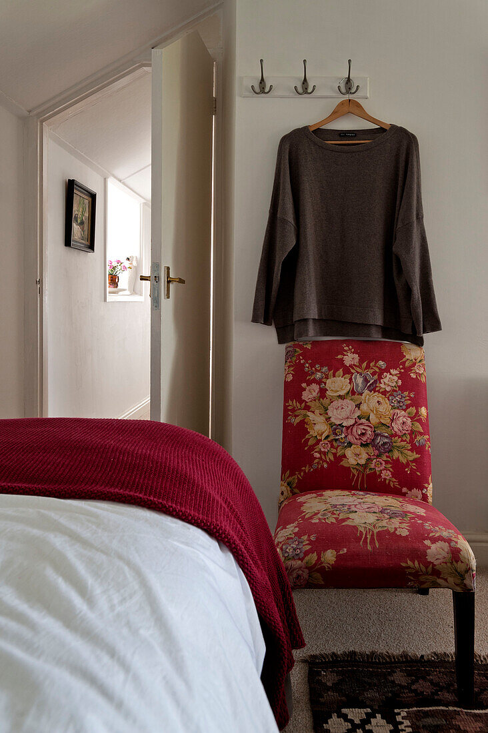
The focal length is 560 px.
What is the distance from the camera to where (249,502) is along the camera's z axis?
116cm

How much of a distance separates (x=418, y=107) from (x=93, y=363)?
2681mm

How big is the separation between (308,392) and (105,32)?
6.33 ft

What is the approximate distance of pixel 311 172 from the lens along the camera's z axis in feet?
6.55

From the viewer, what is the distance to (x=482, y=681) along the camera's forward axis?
1387mm

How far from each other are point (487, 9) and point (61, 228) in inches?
93.2

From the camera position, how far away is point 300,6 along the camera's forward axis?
2047mm

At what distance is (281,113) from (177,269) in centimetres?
71

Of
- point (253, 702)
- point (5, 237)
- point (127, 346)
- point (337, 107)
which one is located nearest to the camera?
point (253, 702)

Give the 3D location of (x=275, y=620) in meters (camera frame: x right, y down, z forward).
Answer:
(0.05, 0.40, 0.88)

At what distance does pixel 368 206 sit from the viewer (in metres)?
1.99

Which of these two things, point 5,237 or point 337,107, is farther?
point 5,237

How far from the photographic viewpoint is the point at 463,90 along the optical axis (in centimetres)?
204

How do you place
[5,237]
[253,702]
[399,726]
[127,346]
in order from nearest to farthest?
[253,702] → [399,726] → [5,237] → [127,346]

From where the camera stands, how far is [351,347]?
1.89m

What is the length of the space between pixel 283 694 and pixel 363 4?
2210 millimetres

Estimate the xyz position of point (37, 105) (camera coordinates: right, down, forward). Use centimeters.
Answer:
(-104, -132, 280)

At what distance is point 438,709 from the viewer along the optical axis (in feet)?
4.23

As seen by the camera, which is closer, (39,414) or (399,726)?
(399,726)

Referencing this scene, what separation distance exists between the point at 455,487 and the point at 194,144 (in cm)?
177

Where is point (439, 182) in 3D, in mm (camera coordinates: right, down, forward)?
(722, -680, 2061)

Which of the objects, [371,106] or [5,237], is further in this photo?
[5,237]

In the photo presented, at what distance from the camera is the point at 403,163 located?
6.44 ft
